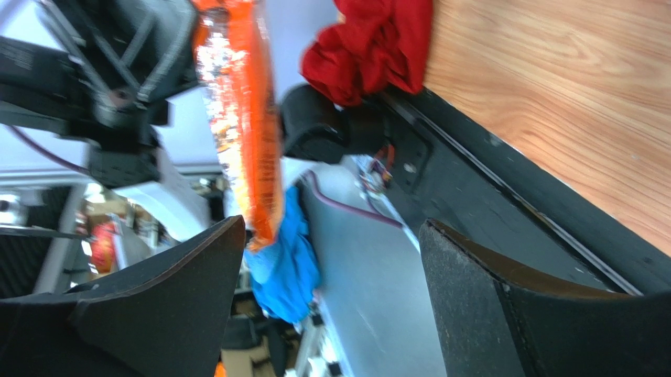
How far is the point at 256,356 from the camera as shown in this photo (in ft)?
11.79

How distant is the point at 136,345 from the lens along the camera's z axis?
0.07 meters

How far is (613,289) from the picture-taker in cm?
22.0

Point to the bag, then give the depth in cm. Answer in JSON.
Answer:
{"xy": [240, 118], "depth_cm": 15.3}

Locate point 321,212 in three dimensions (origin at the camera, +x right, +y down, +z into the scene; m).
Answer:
(-0.020, 0.053, 0.703)

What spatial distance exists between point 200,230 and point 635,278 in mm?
479

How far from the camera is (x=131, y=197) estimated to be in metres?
0.39

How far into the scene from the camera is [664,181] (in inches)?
7.61

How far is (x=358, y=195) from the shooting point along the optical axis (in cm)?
53.7

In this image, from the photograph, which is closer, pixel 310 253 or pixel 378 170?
pixel 378 170

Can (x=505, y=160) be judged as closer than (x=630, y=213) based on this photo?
No

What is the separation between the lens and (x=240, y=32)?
0.15 m

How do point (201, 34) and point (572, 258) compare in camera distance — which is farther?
point (572, 258)

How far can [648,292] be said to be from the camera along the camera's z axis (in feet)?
0.68

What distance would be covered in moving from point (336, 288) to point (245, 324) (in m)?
3.48

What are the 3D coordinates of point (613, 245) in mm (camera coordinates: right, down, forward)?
(187, 39, 222)

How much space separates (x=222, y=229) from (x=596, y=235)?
24.8 cm

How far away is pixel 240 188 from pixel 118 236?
0.58m
